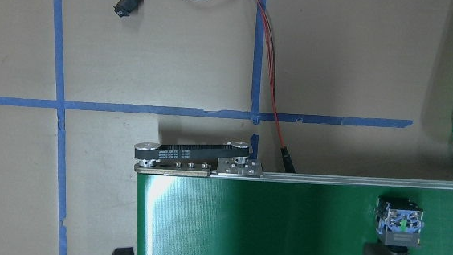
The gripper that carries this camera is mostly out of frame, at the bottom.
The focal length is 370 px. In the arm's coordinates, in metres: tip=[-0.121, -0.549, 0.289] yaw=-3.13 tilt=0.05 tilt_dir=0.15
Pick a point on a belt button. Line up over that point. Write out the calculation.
Belt button: at (401, 228)
Going straight down, the gripper lands at: (240, 142)
Error right in the picture ≈ 0.155 m
Error up in the picture ≈ -0.076 m
Picture right, in the arm's axes = (cos(yaw), sin(yaw)) = (cos(-3.13), sin(-3.13)) = (-1.000, -0.012)
Picture up, in the arm's axes = (-sin(yaw), cos(yaw)) = (0.012, -1.000)
Move = error right × picture right + error up × picture up = 0.155 × (-1.000, -0.012) + (-0.076) × (0.012, -1.000) = (-0.156, 0.074) m
Goal = tip + move = (-0.121, -0.549) + (-0.156, 0.074) = (-0.277, -0.475) m
Length of the move = √((-0.156)² + 0.074²) = 0.173 m
Lined up before moving (within 0.02 m)? 0.173 ≥ 0.02, so no
